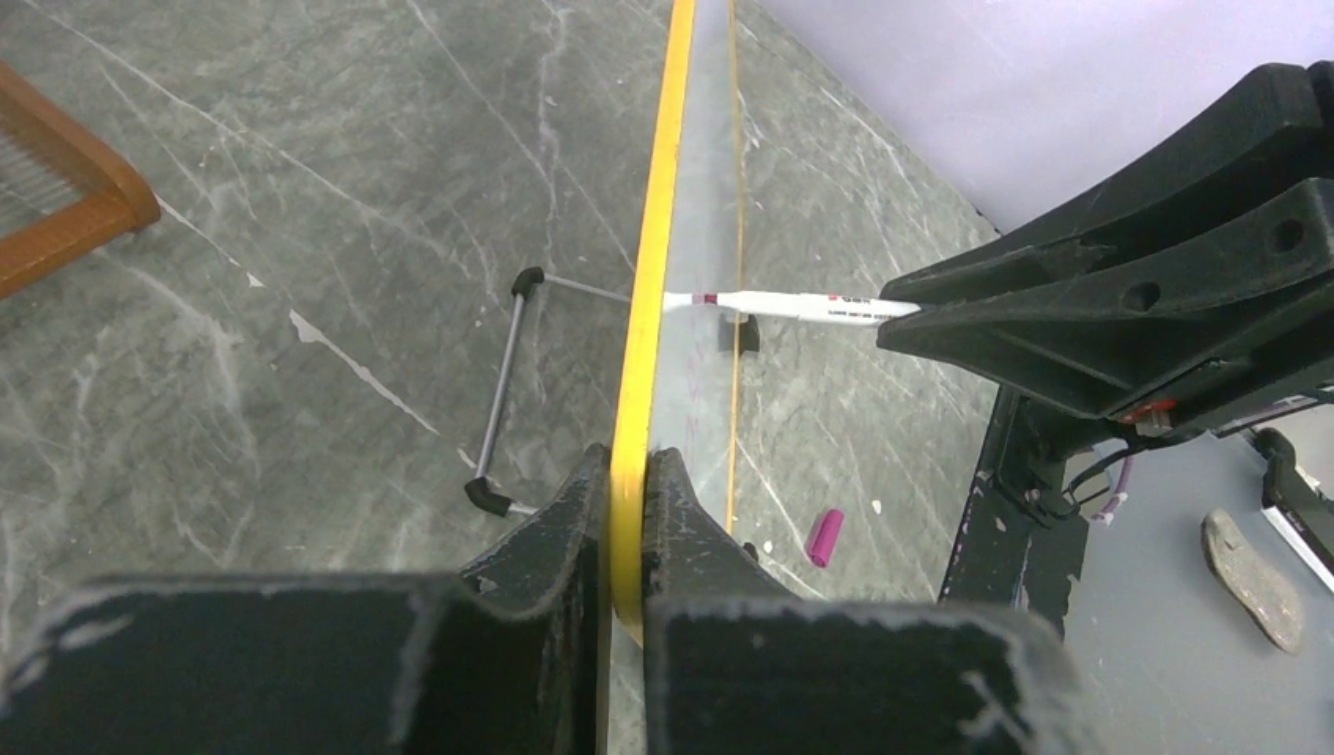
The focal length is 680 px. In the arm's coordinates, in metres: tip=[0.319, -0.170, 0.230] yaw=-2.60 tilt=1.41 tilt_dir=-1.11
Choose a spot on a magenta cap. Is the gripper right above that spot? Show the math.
Magenta cap: pixel (821, 543)
Spot straight below the gripper: (637, 461)
Error right in the image: about 0.232 m
Error up in the image: about 0.068 m (measured in the arm's xy plane; from this camera angle, the point appears below the landing spot)
Image right, in the arm's axes = (cos(yaw), sin(yaw)) = (cos(-2.60), sin(-2.60)) = (-0.857, -0.516)
Image up, in the arm's axes = (-sin(yaw), cos(yaw)) = (0.516, -0.857)
Move = error right * image right + error up * image up = 0.232 * (-0.857, -0.516) + 0.068 * (0.516, -0.857) = (-0.164, -0.178) m
Target = tip + move = (0.319, -0.170) + (-0.164, -0.178) = (0.155, -0.348) m
Length of the move = sqrt((-0.164)^2 + (-0.178)^2) = 0.242 m
Lined up (within 0.02 m)? 0.242 >= 0.02, so no
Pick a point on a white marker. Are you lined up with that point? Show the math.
White marker: pixel (817, 307)
Spot straight below the gripper: (637, 461)
Error right in the image: about 0.078 m
Error up in the image: about 0.083 m
Image right, in the arm's axes = (cos(yaw), sin(yaw)) = (cos(-2.60), sin(-2.60)) = (-0.857, -0.516)
Image up, in the arm's axes = (-sin(yaw), cos(yaw)) = (0.516, -0.857)
Move = error right * image right + error up * image up = 0.078 * (-0.857, -0.516) + 0.083 * (0.516, -0.857) = (-0.024, -0.111) m
Target = tip + move = (0.319, -0.170) + (-0.024, -0.111) = (0.295, -0.281) m
Length of the move = sqrt((-0.024)^2 + (-0.111)^2) = 0.114 m
Lined up (within 0.02 m)? 0.114 >= 0.02, so no
